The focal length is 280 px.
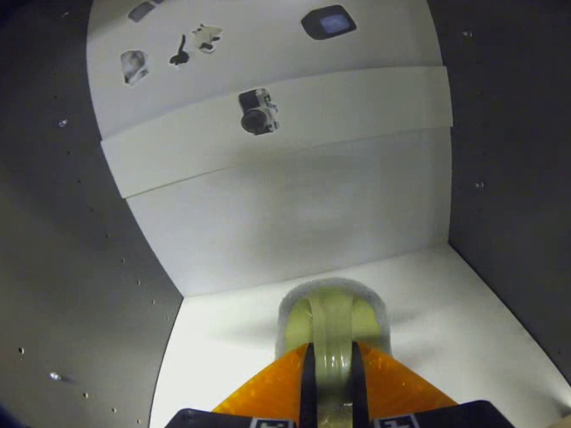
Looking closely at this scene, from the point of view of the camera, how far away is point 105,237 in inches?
8.46

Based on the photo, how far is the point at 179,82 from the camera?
0.21m

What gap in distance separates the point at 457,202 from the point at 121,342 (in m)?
0.35

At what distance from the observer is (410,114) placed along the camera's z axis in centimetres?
22.1

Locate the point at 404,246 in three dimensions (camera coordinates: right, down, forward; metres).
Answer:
(0.130, 0.040, 0.285)

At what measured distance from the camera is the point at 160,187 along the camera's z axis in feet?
0.82

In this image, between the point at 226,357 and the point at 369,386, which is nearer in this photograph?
the point at 369,386

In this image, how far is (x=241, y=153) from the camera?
238mm

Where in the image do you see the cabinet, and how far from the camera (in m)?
(548,166), 0.116 m

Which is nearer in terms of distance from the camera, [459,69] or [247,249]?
[459,69]

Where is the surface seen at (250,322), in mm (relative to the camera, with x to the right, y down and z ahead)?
(-36, 116, 245)

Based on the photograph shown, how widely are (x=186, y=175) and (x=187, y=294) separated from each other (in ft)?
0.53

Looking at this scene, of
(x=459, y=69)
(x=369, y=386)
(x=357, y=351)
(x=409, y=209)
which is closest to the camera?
(x=369, y=386)

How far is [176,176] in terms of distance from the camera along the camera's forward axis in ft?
0.80

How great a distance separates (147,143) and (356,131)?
7.44 inches

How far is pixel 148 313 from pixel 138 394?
9.4cm

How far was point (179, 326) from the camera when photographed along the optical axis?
26.0cm

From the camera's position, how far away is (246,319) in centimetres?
24.9
